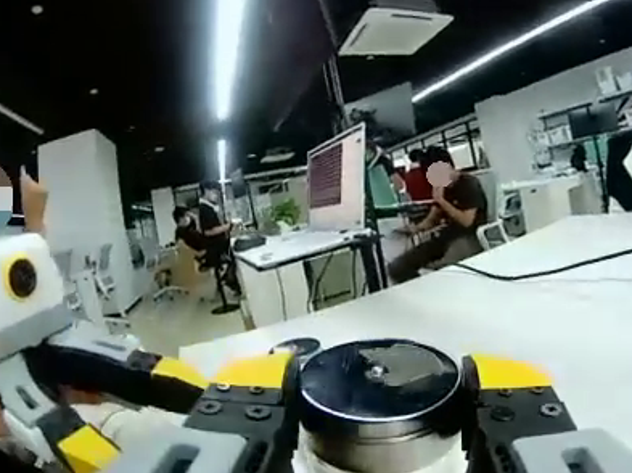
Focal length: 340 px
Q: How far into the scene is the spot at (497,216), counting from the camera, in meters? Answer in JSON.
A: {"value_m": 2.017}
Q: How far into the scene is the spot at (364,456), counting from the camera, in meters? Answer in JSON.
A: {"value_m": 0.082}
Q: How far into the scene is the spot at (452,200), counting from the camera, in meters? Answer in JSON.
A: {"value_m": 2.056}
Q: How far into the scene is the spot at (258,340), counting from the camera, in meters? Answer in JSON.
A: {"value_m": 0.650}
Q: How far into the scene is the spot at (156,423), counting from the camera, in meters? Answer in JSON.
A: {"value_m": 0.352}
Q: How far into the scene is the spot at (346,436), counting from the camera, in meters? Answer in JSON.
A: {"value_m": 0.081}
